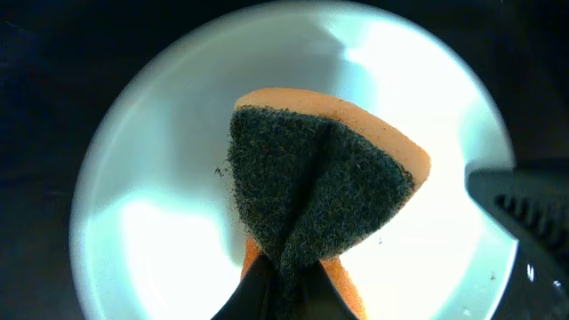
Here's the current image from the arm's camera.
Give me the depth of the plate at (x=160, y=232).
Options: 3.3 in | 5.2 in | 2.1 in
5.2 in

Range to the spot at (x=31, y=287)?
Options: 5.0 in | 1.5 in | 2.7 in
5.0 in

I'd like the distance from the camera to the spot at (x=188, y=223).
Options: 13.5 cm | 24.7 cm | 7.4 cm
13.5 cm

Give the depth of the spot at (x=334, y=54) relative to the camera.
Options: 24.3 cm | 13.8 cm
13.8 cm

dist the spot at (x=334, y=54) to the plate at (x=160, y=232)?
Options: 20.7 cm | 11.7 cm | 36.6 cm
11.7 cm

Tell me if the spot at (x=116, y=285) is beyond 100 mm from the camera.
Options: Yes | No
Yes

